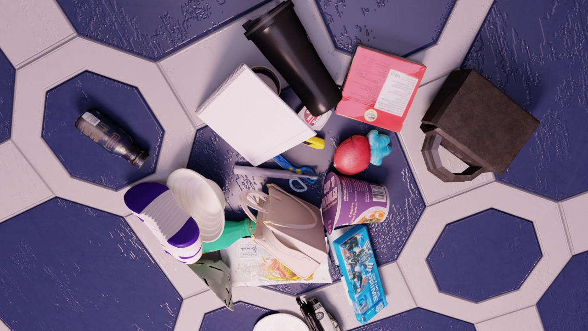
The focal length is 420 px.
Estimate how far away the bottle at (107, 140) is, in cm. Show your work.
Opposite edges: (80, 115), (145, 161)
Physical size ≈ 17.2 cm
Size in pixels = sqrt((145 - 80)^2 + (161 - 115)^2) = 80 px
Depth = focal length * physical size / size in pixels = 420 * 17.2 / 80 = 90.3 cm
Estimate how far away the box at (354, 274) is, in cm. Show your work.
Opposite edges: (348, 230), (372, 317)
Physical size ≈ 22.3 cm
Size in pixels = sqrt((372 - 348)^2 + (317 - 230)^2) = 90 px
Depth = focal length * physical size / size in pixels = 420 * 22.3 / 90 = 104.1 cm
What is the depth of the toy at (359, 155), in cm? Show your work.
Opposite edges: (333, 163), (390, 141)
Physical size ≈ 13.0 cm
Size in pixels = sqrt((390 - 333)^2 + (163 - 141)^2) = 61 px
Depth = focal length * physical size / size in pixels = 420 * 13.0 / 61 = 89.5 cm
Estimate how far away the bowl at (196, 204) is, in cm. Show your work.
Opposite edges: (176, 169), (220, 236)
Physical size ≈ 17.8 cm
Size in pixels = sqrt((220 - 176)^2 + (236 - 169)^2) = 80 px
Depth = focal length * physical size / size in pixels = 420 * 17.8 / 80 = 93.5 cm
